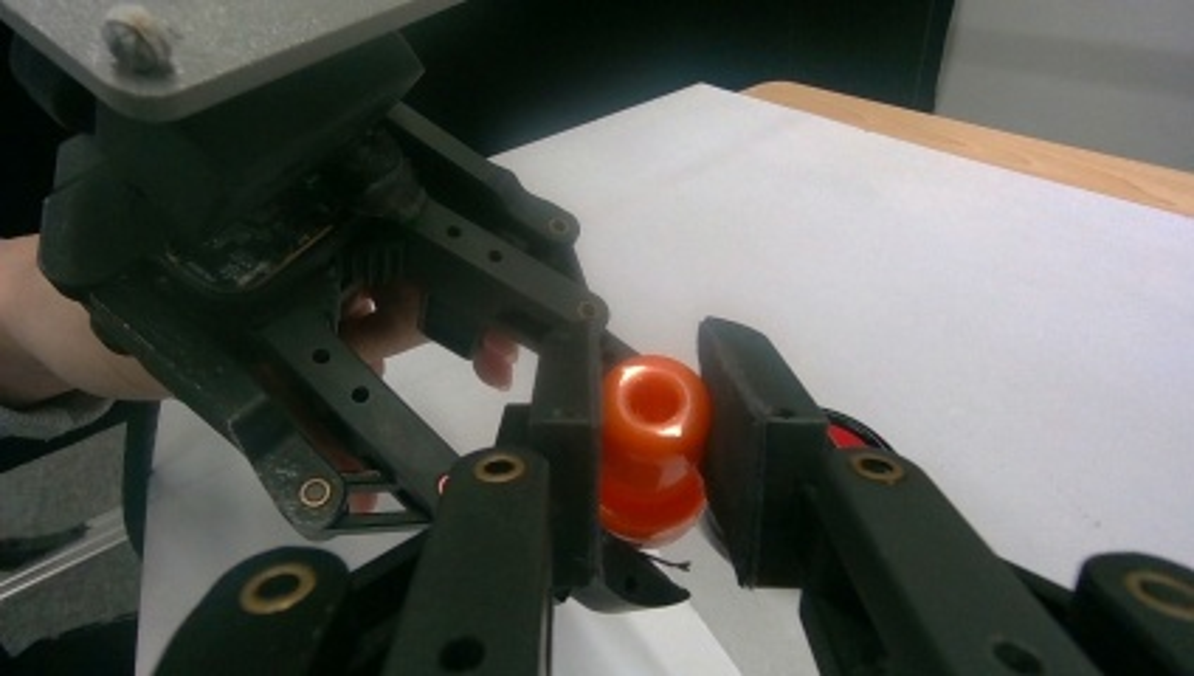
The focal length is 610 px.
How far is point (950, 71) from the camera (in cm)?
150.2
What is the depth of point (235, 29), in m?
0.067
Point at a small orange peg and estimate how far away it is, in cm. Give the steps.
Pixel: (651, 390)
Endpoints: (653, 545), (658, 356)
Size in pixels = √((658 − 653)² + (545 − 356)²) = 189 px
Physical size ≈ 3.0 cm
Distance from the camera = focal length × physical size ÷ size in pixels = 610 × 3.0 ÷ 189 = 9.7 cm
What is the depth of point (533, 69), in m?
0.577
